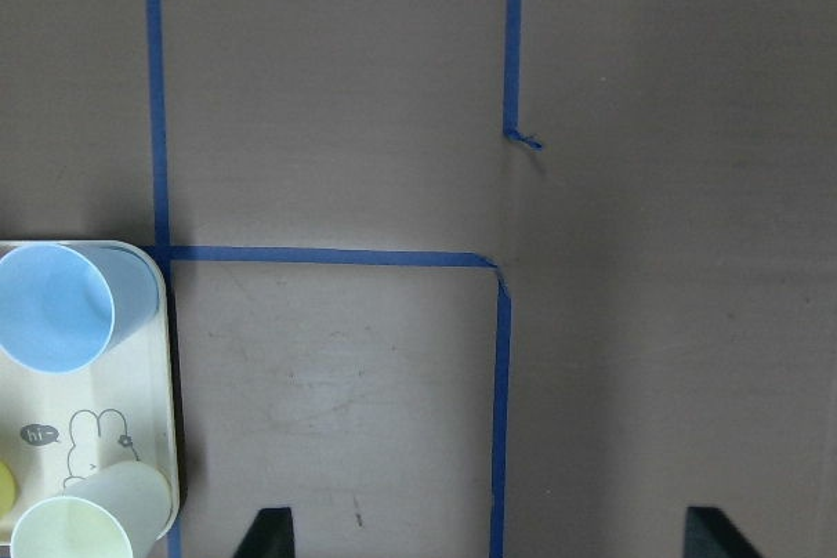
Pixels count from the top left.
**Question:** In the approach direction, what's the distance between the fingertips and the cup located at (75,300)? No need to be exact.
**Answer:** 28 centimeters.

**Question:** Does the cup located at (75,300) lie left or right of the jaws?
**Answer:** Left.

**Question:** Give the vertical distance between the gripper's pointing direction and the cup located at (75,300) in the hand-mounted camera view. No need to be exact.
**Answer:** 2 centimeters up.

